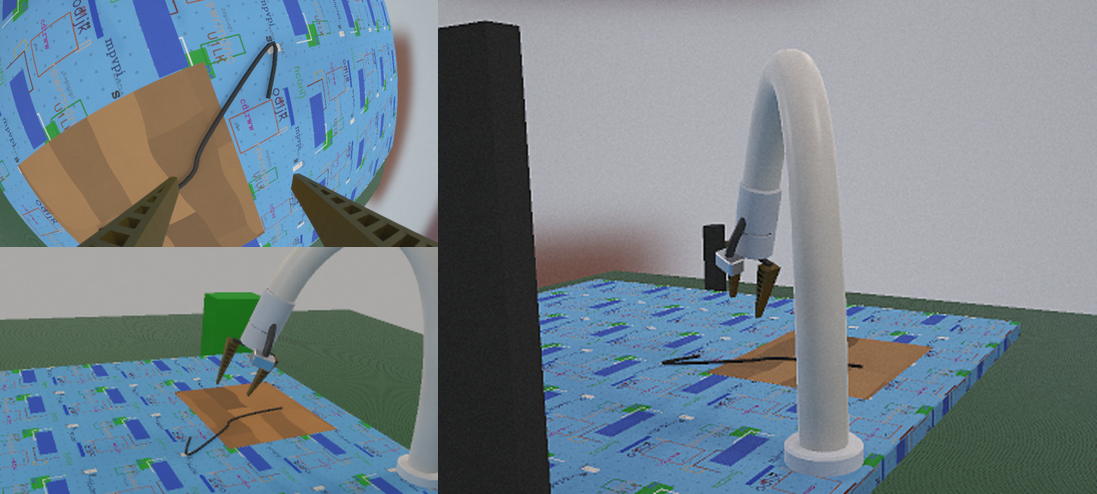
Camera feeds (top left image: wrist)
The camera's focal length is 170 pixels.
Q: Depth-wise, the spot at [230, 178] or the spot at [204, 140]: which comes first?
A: the spot at [204, 140]
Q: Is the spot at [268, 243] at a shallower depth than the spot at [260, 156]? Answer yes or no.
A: no
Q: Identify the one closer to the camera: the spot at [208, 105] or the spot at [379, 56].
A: the spot at [208, 105]
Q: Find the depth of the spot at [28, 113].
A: 10.3 cm
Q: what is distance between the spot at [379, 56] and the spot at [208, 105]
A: 50.0 cm
